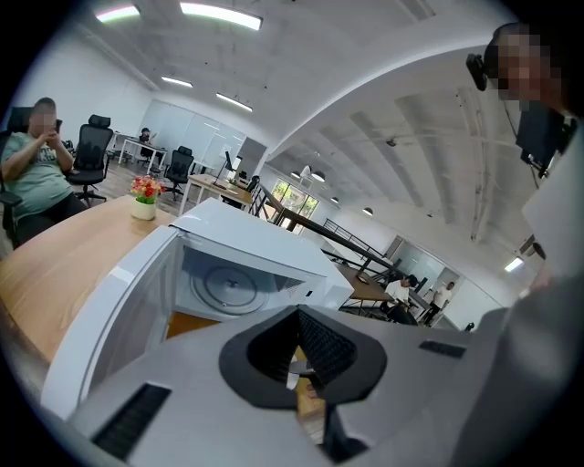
Taking pixel [212, 151] as the reference, pixel [329, 196] is farther away by 2.2 metres.
The empty turntable near [226, 290] lies at roughly 0.4 metres from the camera.
The z-distance from the camera to pixel [272, 175] is 5.6 metres.
